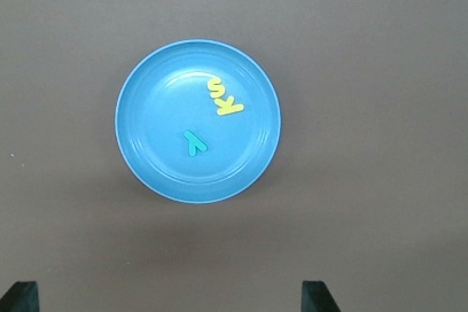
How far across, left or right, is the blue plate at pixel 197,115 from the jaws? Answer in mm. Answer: right by 7
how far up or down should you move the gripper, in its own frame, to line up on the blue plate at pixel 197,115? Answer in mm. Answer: up by 38
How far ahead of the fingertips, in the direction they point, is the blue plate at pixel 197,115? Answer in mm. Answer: 383
